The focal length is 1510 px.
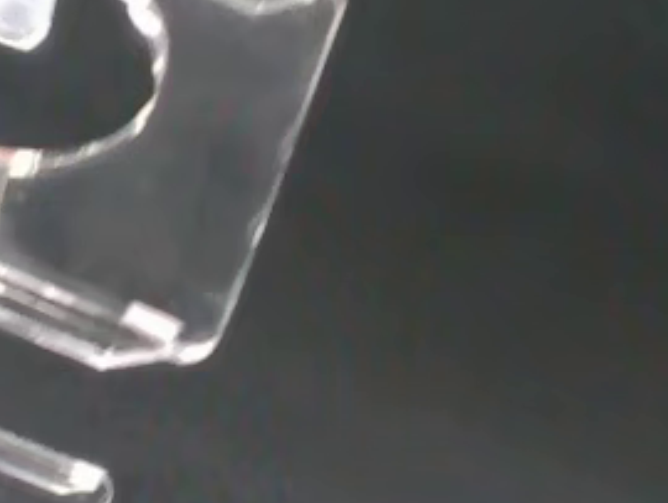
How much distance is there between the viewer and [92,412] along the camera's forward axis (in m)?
0.392

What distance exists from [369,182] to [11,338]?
0.432ft

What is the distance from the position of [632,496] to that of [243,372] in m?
0.119

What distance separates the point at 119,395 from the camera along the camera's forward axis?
39.8cm

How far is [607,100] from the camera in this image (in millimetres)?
535

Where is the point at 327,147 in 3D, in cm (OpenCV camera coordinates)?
(-0.2, -3.3, 47.6)

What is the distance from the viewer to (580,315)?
0.471 m

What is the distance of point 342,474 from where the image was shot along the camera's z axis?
1.336ft

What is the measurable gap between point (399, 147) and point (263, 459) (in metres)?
0.130

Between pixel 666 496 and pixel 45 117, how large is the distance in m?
0.213

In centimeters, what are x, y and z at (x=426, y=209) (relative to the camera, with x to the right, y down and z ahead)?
(2.9, -1.3, 47.5)

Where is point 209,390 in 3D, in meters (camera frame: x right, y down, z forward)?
(-0.034, 0.038, 0.409)

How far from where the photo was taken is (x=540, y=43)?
0.541 meters

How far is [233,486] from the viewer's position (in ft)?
1.289

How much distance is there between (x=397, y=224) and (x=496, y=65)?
0.289 feet

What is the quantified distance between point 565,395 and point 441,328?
0.138ft

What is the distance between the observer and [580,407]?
0.449 metres

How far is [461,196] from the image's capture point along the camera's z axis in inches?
19.01
